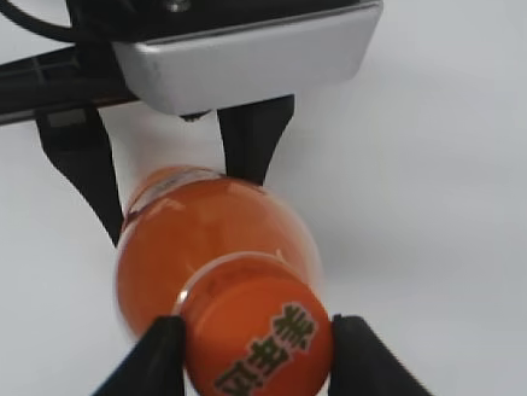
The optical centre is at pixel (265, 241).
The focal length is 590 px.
(1) Report the 3D vector pointing from the gripper's fingertips to the bottle. Axes: x right, y down, z forward. Units: meters.
Solution: (-0.011, -0.022, 0.024)
